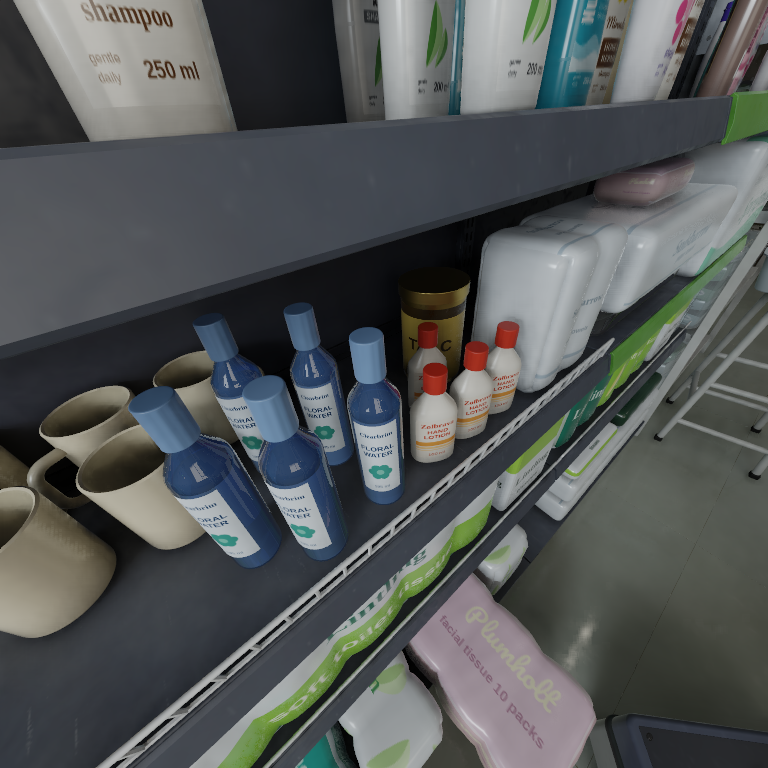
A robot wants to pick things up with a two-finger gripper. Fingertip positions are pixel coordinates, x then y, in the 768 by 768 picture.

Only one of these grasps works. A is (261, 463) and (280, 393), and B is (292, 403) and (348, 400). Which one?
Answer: A

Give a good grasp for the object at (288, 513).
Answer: [[247, 440], [310, 418]]

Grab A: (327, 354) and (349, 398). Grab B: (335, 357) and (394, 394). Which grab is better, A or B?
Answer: B

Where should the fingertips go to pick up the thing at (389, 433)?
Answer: [[340, 377], [399, 370]]

